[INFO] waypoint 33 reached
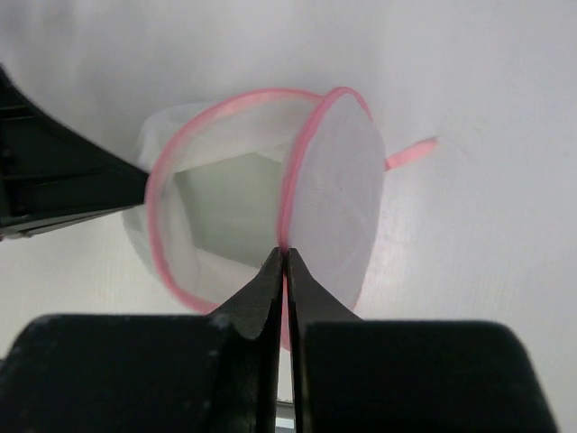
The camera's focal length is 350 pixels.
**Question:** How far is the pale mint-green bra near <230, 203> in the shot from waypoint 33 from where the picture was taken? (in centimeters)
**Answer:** 27.2 cm

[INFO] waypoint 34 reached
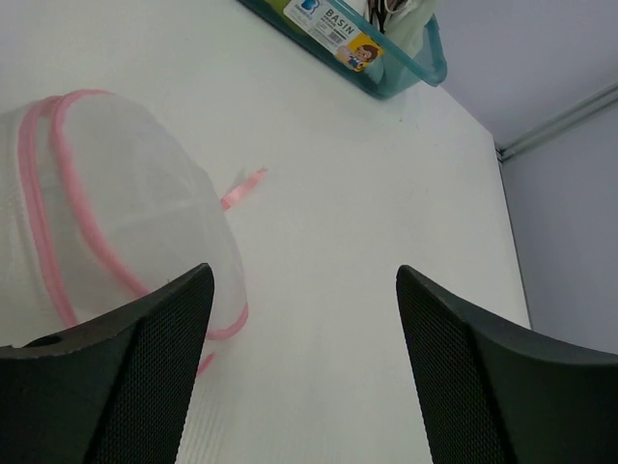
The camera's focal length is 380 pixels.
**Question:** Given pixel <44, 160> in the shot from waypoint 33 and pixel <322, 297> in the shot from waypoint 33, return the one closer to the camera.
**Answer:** pixel <322, 297> in the shot from waypoint 33

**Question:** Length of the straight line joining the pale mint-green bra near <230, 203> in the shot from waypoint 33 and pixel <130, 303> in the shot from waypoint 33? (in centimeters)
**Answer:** 13.2 cm

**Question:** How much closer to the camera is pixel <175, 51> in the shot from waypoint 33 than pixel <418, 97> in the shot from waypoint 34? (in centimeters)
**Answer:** 36.8 cm

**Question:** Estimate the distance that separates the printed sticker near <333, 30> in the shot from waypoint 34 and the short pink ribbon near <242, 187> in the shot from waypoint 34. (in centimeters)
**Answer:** 24.1 cm

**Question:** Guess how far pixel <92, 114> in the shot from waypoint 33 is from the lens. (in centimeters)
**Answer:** 29.1 cm

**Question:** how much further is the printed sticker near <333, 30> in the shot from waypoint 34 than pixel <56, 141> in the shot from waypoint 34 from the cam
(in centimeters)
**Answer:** 25.9 cm

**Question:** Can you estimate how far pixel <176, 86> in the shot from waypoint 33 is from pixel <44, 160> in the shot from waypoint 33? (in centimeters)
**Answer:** 13.1 cm

